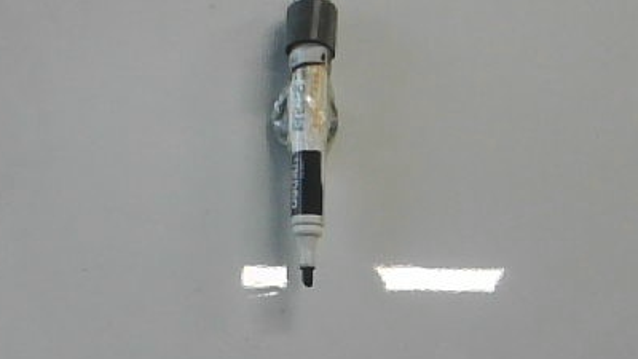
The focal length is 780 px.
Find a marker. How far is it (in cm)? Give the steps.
Pixel: (303, 110)
Opposite edges: (276, 131), (334, 131)
Apparent span = 334 - 276 = 58 px
Real span: about 2.6 cm
Depth = focal length * real span / apparent span = 780 * 2.6 / 58 = 35.0 cm
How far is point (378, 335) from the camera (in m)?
0.359
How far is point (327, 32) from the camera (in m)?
0.346
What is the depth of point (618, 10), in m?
0.372
